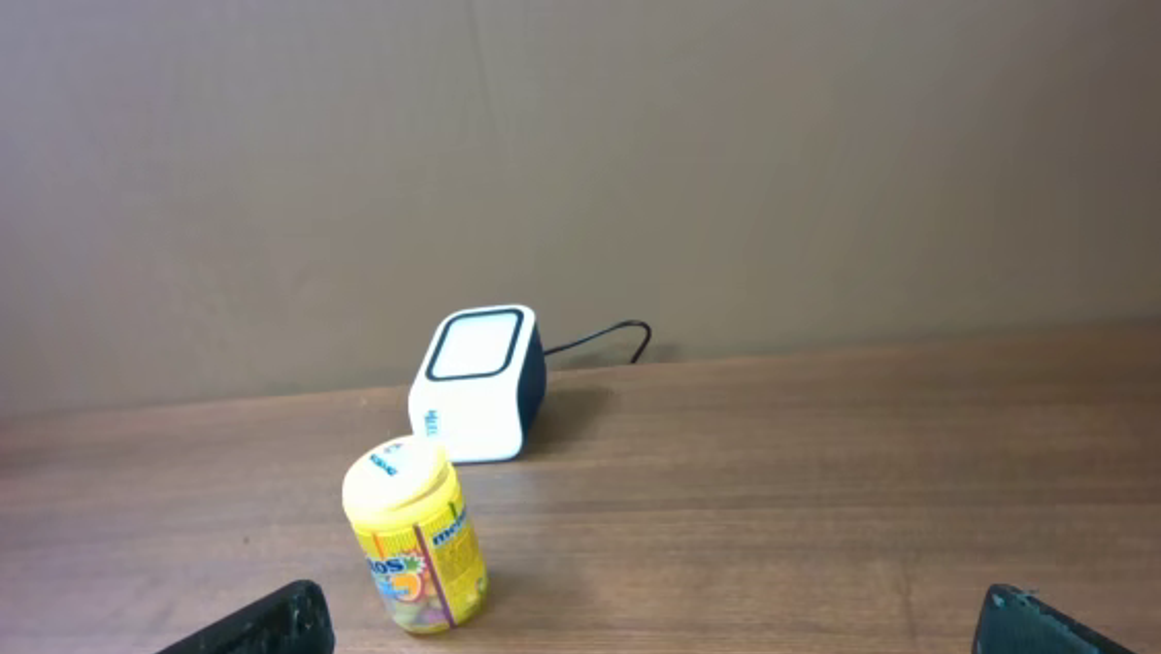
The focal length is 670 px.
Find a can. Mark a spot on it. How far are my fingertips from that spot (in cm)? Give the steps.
Where the fingertips would meet: pixel (652, 615), depth ≈ 9.5 cm
Can: pixel (405, 508), depth ≈ 32.6 cm
Ahead = object depth - fingertip depth = 32.6 - 9.5 = 23.1 cm
Right of the fingertips ≈ -12.1 cm
Down from the fingertips ≈ 3.3 cm
Total distance = sqrt(ahead^2 + right^2 + down^2) = sqrt(23.1^2 + (-12.1)^2 + 3.3^2) = 26.3 cm
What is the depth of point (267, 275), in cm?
67.6
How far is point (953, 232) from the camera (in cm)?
56.9
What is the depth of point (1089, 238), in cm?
55.6
